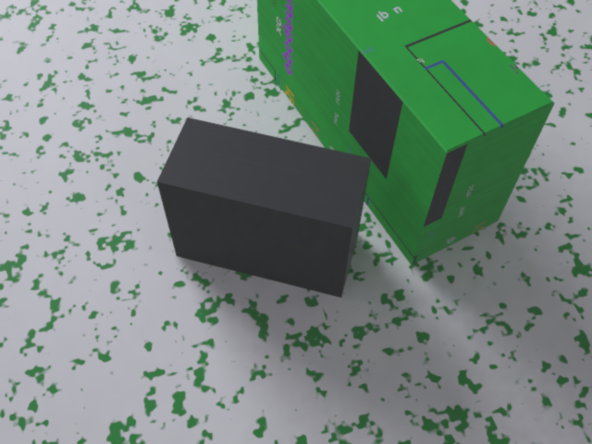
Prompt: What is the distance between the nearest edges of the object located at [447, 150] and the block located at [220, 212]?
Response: 1.4 centimeters

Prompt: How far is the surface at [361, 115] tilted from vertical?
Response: 0 deg

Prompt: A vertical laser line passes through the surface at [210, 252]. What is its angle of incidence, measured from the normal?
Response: 90 deg

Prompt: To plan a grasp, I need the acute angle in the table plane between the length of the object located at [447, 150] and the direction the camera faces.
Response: 30 deg

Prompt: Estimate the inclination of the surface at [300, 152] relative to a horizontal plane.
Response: 0 deg

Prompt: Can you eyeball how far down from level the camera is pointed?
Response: 57 deg

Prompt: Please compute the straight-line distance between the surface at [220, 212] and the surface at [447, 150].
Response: 10.1 centimeters

